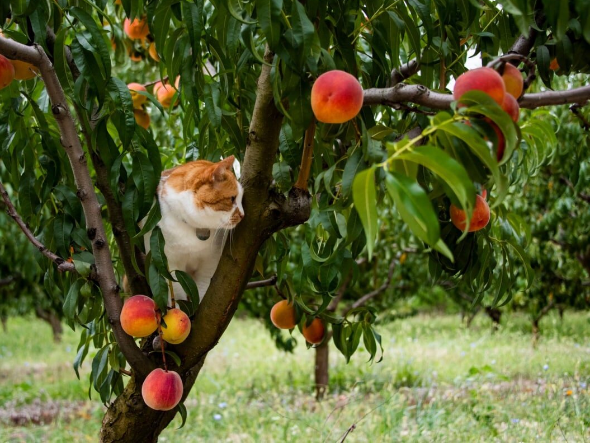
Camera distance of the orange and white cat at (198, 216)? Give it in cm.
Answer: Approx. 183.9 cm.
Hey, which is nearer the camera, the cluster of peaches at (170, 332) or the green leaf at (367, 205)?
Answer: The green leaf.
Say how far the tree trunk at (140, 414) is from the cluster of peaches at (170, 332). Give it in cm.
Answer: Approx. 20.2 cm.
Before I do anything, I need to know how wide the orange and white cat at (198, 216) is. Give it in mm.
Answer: Approx. 151 mm.
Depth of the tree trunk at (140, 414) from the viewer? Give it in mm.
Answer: Approx. 1612 mm.
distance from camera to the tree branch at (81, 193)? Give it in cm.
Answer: Approx. 148.3 cm.
